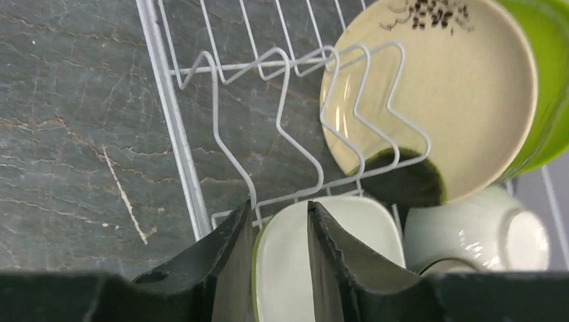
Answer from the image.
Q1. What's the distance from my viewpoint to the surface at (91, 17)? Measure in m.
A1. The camera is 0.241 metres from the surface at (91, 17).

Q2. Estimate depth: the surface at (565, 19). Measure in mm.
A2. Around 251 millimetres.

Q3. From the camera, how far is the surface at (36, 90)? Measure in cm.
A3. Maybe 21.9 centimetres.

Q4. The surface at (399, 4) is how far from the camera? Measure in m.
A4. Roughly 0.254 metres.

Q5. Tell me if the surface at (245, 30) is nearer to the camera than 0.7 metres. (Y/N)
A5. Y.

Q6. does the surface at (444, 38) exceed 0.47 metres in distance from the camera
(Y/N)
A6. N.

